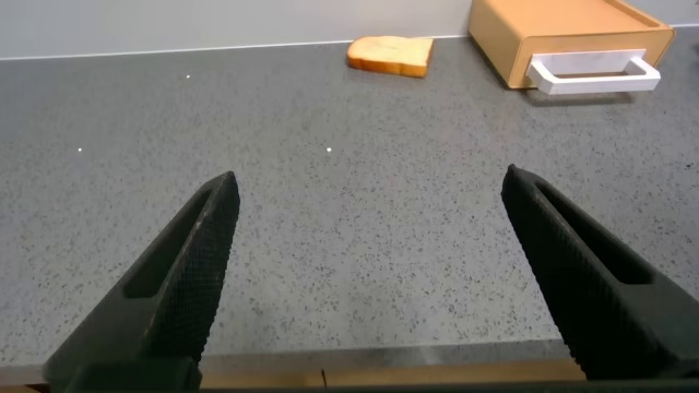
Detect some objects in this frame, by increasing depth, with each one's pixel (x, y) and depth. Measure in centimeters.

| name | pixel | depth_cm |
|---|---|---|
| wooden box with drawer | [580, 46] | 48.2 |
| bread slice | [397, 55] | 57.0 |

